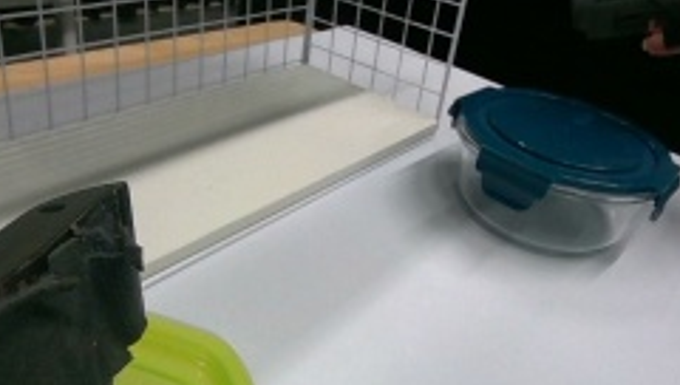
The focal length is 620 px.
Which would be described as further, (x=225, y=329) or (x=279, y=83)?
(x=279, y=83)

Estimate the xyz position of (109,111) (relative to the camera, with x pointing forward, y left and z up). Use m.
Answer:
(0.471, 0.171, 0.060)

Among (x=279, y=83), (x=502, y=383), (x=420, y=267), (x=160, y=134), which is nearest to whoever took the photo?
(x=502, y=383)

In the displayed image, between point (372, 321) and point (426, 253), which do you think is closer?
point (372, 321)

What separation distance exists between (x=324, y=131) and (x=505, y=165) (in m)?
0.157

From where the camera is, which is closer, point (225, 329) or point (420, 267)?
point (225, 329)

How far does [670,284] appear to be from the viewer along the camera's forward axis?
15.36 inches

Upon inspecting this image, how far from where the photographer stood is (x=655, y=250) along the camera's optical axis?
1.390ft

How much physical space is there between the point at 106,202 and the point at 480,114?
0.366 meters

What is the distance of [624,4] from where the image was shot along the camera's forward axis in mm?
387

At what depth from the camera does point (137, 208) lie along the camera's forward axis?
1.186ft

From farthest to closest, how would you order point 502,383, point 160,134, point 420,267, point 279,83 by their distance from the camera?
1. point 279,83
2. point 160,134
3. point 420,267
4. point 502,383

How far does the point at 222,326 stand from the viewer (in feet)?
1.014

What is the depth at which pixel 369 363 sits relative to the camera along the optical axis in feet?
0.986

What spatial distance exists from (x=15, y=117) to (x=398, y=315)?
30.6 centimetres

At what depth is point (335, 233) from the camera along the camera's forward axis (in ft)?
1.280

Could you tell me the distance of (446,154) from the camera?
50.9 cm

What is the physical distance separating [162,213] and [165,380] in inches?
6.61

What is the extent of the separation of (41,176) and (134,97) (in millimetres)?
140

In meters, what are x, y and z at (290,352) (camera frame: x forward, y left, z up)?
(0.300, 0.023, -0.077)

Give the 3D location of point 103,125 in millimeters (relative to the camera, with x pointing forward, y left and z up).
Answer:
(438, 163, 46)

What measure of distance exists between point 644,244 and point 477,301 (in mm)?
162

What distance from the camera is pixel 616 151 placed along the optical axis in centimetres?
39.8
